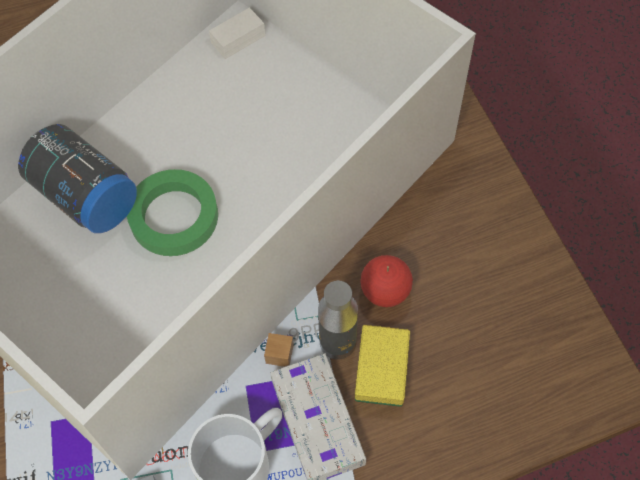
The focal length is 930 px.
Question: Distance of the cube at <278, 350> relative to the block at <237, 33> (centimetres)? Round it. Answer in a sentence.
Answer: Measured in 3D, the distance from the block at <237, 33> to the cube at <278, 350> is 48 centimetres.

Question: Between the mug at <232, 447> and pixel <387, 95>, what's closest to the camera? Answer in a sentence.
Answer: Between the mug at <232, 447> and pixel <387, 95>, the one more in the foreground is the mug at <232, 447>.

Question: How far off is pixel <149, 452> from whoever took this picture (centimetres)? Round it. Answer in a sentence.
Answer: Relative to the camera, pixel <149, 452> sits at a depth of 104 centimetres.

Question: What is the distance between the camera and the block at <237, 33> (centimetres)? Round it. Answer in a sentence.
Answer: From the lens, the block at <237, 33> is about 130 centimetres away.

Question: What's the camera's distance to pixel <242, 454> (centimetres)? Round it. Answer in a sentence.
Answer: Looking through the camera, pixel <242, 454> is about 106 centimetres away.

Question: Estimate depth: pixel <40, 0>. (in centimetres) Round it. Answer in a sentence.
Answer: Measured from the camera, pixel <40, 0> is 138 centimetres away.

Question: Would you say pixel <410, 117> sits under 200 centimetres away from the camera?
Answer: yes

